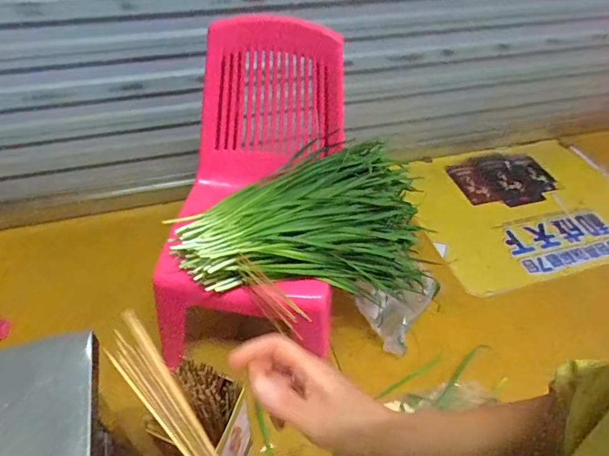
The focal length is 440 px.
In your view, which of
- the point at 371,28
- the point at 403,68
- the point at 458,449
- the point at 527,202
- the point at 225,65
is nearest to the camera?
the point at 458,449

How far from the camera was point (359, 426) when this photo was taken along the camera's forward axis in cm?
32.0

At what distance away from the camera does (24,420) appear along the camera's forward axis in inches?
18.65

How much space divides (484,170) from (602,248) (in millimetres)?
383

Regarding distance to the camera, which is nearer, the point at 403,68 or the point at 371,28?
the point at 371,28

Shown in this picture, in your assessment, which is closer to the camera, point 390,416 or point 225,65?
point 390,416

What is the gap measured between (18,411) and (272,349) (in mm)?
322

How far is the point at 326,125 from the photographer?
3.478 ft

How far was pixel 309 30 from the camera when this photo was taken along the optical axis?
76.0 centimetres

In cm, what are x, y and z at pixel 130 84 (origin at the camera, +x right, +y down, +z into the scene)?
(-43.2, -35.7, 110.4)

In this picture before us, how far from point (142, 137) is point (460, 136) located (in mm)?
933

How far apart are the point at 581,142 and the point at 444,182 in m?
0.495

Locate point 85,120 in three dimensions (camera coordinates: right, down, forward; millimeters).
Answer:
(-584, -286, 1183)

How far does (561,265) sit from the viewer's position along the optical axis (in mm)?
1161

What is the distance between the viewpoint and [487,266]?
132.5cm

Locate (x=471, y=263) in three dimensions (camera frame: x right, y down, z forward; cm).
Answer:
(50.2, 10.5, 132.8)

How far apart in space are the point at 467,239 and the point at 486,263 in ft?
0.310

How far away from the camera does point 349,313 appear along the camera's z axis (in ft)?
3.526

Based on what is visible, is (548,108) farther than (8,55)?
Yes

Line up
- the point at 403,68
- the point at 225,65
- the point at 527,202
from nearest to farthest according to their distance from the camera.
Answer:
the point at 225,65
the point at 403,68
the point at 527,202

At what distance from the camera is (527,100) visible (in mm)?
1279

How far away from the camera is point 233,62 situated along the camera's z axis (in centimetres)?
90.1

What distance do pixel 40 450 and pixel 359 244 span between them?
0.563m
